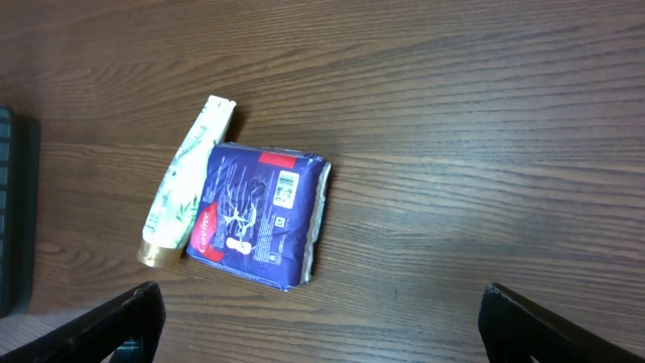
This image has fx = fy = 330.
The purple pack width?
=> The purple pack: about 0.124 meters.
